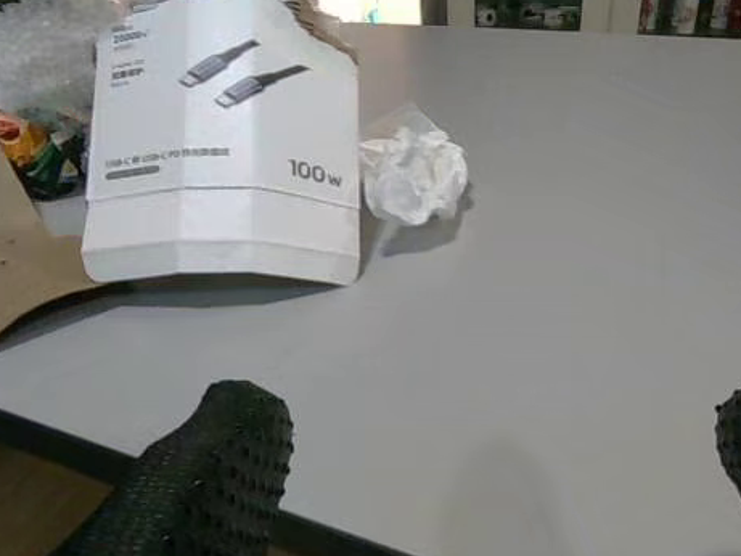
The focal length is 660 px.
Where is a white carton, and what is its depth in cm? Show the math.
Position in the image: (222, 150)
Edges: (94, 129), (357, 132)
Apparent size = sqrt((357 - 94)^2 + (132 - 129)^2) = 263 px
Real size ≈ 9.3 cm
Depth = focal length * real size / apparent size = 660 * 9.3 / 263 = 23.3 cm
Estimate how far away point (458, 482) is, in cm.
16.0
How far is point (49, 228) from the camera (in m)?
0.28
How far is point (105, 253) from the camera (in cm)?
22.0
